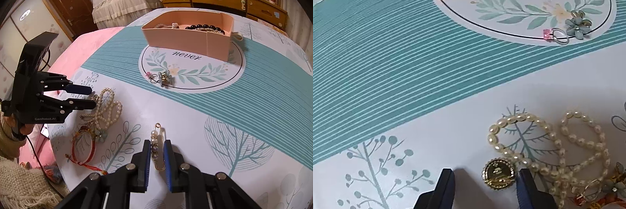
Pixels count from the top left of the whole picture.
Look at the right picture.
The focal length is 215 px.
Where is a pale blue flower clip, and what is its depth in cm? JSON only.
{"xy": [578, 25], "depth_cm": 15.0}
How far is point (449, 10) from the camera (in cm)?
17.1
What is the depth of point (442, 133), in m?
0.139
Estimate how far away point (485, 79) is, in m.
0.149
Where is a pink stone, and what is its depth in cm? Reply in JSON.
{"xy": [557, 36], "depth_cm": 16.0}
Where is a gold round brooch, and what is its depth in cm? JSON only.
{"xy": [498, 175], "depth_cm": 12.9}
